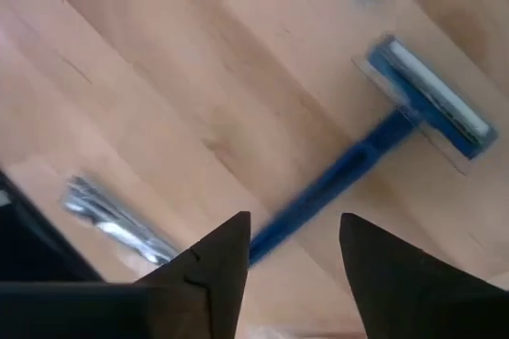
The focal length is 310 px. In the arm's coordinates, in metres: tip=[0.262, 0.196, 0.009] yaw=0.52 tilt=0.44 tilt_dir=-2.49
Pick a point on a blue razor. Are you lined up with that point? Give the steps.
Blue razor: pixel (388, 133)
Where the gripper would land: (313, 207)
Offset right in the image ≈ 0.023 m
Offset up in the image ≈ 0.032 m
Image right, in the arm's axes = (cos(yaw), sin(yaw)) = (cos(0.52), sin(0.52)) = (0.868, 0.497)
Image up, in the arm's axes = (-sin(yaw), cos(yaw)) = (-0.497, 0.868)
Move = offset right · image right + offset up · image up = 0.023 · (0.868, 0.497) + 0.032 · (-0.497, 0.868) = (0.004, 0.039) m
Target = tip + move = (0.262, 0.196) + (0.004, 0.039) = (0.266, 0.235) m
Length of the move = √(0.004² + 0.039²) = 0.039 m
Lined up (within 0.02 m)? 0.039 ≥ 0.02, so no
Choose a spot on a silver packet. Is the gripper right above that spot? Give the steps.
Silver packet: pixel (116, 221)
Where the gripper would land: (313, 207)
Offset right in the image ≈ -0.113 m
Offset up in the image ≈ -0.034 m
Image right, in the arm's axes = (cos(yaw), sin(yaw)) = (cos(0.52), sin(0.52)) = (0.868, 0.497)
Image up, in the arm's axes = (-sin(yaw), cos(yaw)) = (-0.497, 0.868)
Move = offset right · image right + offset up · image up = -0.113 · (0.868, 0.497) + (-0.034) · (-0.497, 0.868) = (-0.081, -0.086) m
Target = tip + move = (0.262, 0.196) + (-0.081, -0.086) = (0.181, 0.110) m
Length of the move = √((-0.081)² + (-0.086)²) = 0.118 m
Lined up (within 0.02 m)? 0.118 ≥ 0.02, so no
